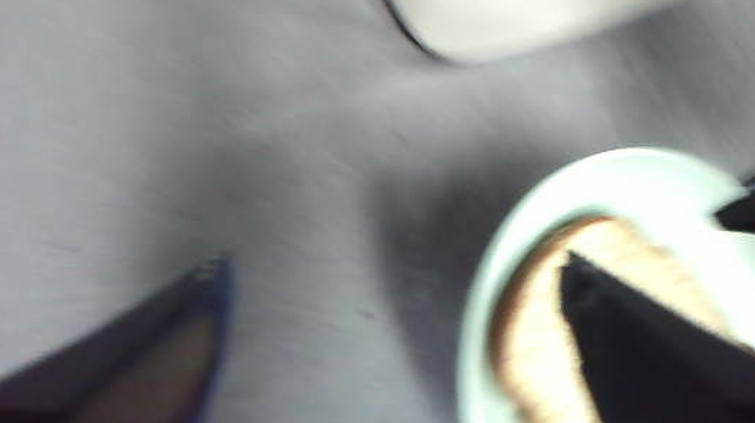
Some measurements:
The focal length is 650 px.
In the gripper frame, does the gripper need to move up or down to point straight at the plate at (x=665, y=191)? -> down
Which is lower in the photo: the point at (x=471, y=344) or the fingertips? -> the point at (x=471, y=344)
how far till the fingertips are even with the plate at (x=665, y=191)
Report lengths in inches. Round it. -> approx. 6 in
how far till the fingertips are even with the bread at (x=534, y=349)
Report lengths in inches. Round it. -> approx. 4 in
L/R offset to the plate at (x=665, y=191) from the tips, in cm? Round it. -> right by 13 cm
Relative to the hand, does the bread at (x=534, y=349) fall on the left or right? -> right
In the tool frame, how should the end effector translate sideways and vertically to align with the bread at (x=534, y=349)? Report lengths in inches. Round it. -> right by 2 in / down by 4 in
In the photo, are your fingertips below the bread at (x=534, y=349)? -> no
